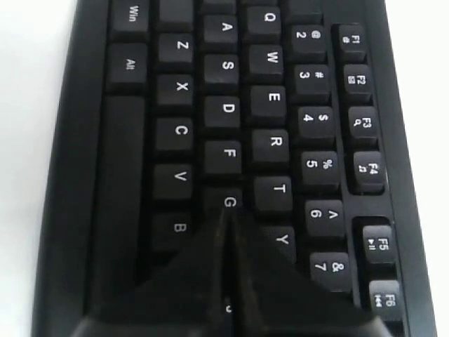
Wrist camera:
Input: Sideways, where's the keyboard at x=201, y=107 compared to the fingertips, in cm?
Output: Left by 1.0 centimeters.
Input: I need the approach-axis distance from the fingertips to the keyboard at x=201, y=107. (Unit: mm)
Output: 37 millimeters.
